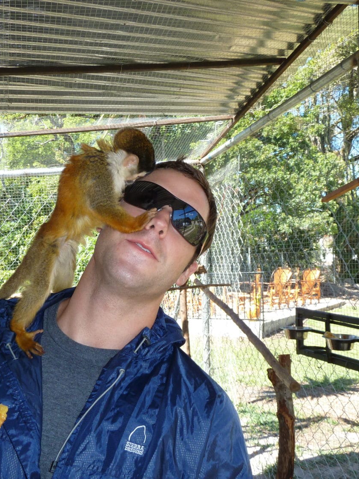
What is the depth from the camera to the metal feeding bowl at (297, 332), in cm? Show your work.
Edges: (282, 328), (311, 331)
True size across the line of sight: about 15.3 cm
Apparent size = sqrt((311 - 282)^2 + (331 - 328)^2) = 29 px
Focal length: about 440 px
Distance = focal length * true size / apparent size = 440 * 15.3 / 29 = 232.1 cm
